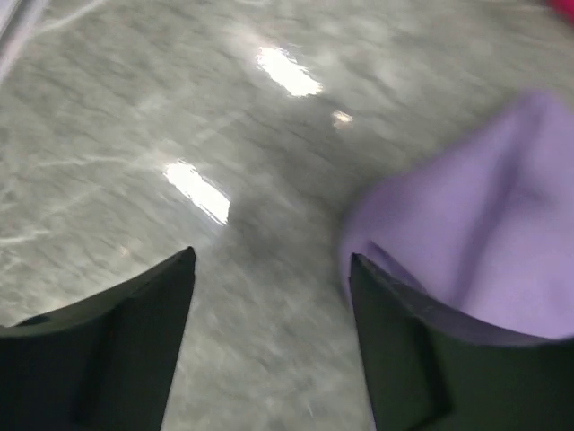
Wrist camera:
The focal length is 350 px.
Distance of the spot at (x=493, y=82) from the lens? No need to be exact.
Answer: 0.16 metres.
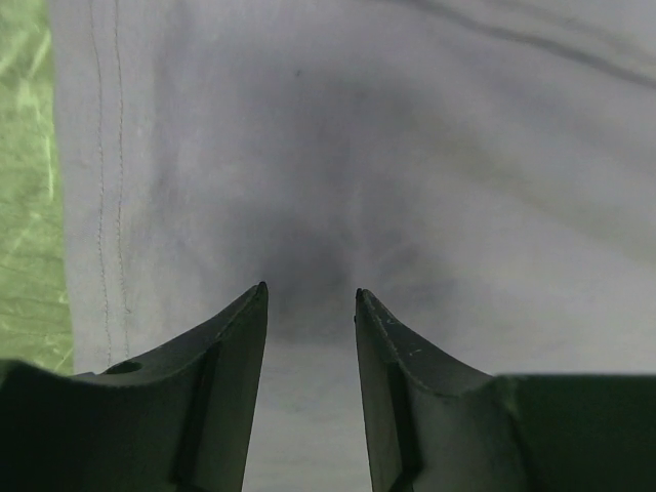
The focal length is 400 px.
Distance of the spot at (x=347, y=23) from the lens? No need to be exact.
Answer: 0.12 metres.
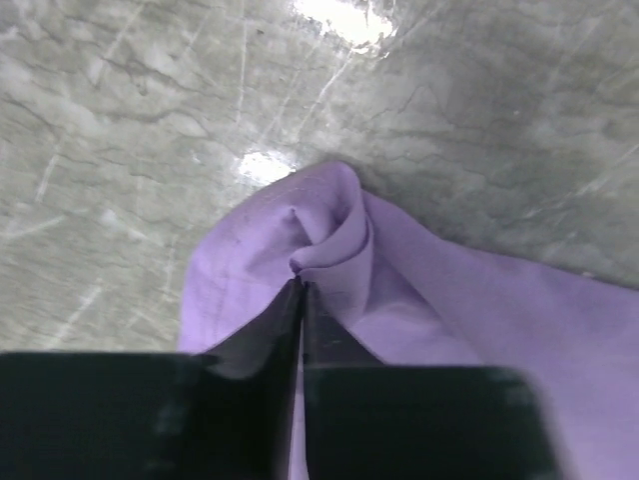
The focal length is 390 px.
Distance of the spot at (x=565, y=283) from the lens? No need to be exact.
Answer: 0.15 metres.
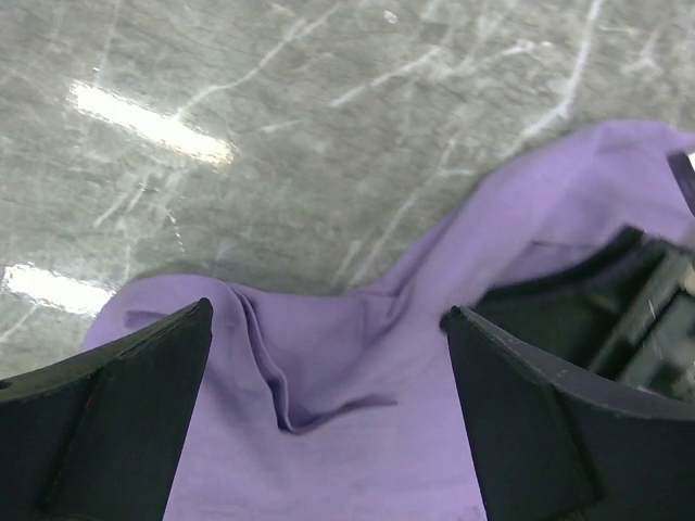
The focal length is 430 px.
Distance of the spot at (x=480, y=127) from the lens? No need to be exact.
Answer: 0.29 metres.
